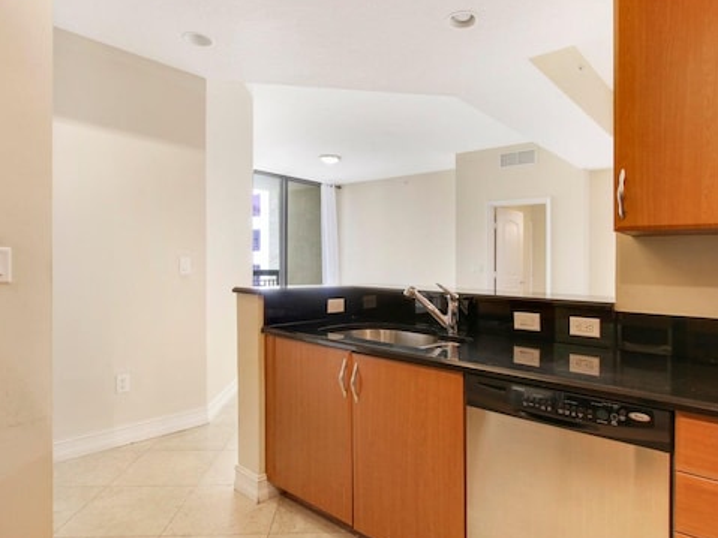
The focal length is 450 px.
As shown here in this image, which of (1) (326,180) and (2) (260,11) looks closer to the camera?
(2) (260,11)

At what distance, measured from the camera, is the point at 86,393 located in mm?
2828

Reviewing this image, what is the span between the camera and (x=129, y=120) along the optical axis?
297 cm

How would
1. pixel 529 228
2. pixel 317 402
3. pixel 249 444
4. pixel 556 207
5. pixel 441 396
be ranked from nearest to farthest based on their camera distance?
1. pixel 441 396
2. pixel 317 402
3. pixel 249 444
4. pixel 556 207
5. pixel 529 228

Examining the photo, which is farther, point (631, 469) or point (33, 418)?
point (33, 418)

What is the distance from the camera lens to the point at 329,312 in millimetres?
2413

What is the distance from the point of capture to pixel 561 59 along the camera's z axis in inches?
115

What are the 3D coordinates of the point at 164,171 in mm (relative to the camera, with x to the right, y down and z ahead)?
(-1295, -651, 3131)

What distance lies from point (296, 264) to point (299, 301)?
17.8 feet

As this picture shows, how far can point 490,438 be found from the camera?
4.43 feet

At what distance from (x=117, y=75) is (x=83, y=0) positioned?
0.70 m

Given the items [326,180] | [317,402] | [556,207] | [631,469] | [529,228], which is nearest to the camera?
[631,469]

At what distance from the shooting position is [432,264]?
22.4 ft

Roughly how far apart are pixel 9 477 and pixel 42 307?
1.92 ft

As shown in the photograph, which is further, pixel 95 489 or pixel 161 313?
pixel 161 313

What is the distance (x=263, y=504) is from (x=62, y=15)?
2661mm

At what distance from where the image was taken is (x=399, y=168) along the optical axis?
681 cm

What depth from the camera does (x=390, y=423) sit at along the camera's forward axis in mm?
1633

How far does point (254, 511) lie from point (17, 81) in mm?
1976

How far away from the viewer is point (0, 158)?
162 cm

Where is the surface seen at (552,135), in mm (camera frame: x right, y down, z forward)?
(1751, -1201, 3958)

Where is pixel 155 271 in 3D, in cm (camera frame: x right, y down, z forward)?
(-135, 2, 310)

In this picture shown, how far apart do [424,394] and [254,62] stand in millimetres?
2173
